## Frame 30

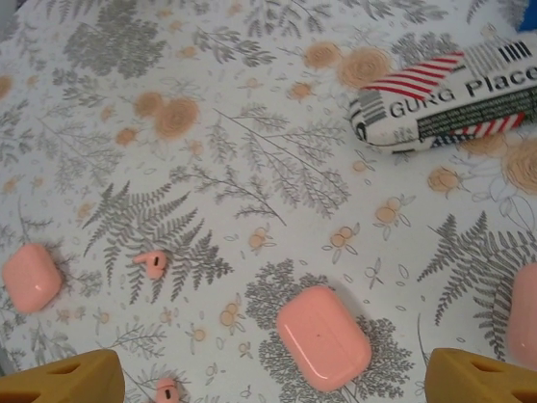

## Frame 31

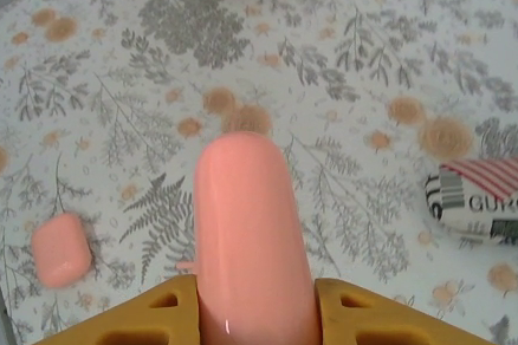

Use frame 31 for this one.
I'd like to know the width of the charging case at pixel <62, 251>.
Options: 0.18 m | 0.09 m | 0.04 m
0.04 m

